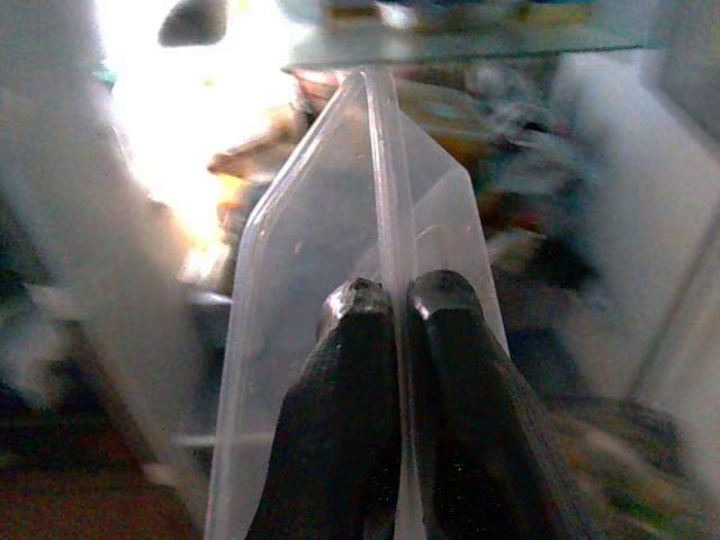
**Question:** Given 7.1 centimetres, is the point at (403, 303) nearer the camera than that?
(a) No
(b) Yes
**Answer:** (a) No

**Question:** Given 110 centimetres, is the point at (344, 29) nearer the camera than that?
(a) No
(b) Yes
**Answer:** (b) Yes

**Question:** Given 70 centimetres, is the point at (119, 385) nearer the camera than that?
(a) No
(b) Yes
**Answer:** (b) Yes

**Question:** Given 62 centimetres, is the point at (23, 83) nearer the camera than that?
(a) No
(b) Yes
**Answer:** (b) Yes

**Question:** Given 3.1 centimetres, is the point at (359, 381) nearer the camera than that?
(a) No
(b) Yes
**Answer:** (a) No

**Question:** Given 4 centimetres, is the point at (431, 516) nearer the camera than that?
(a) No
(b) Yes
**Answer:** (a) No

